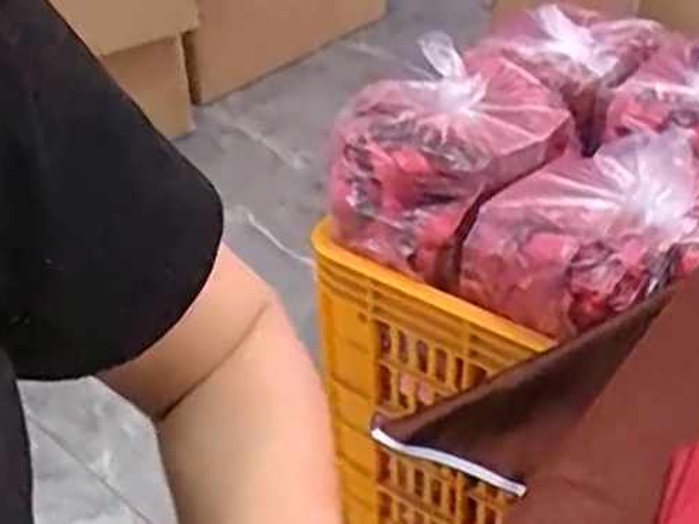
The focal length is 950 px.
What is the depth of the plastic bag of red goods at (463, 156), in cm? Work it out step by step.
Edges: (513, 62), (347, 247)
Physical size ≈ 21.6 cm
Size in pixels = √((513 − 347)² + (247 − 62)²) = 249 px
Distance = focal length × physical size ÷ size in pixels = 950 × 21.6 ÷ 249 = 82.4 cm
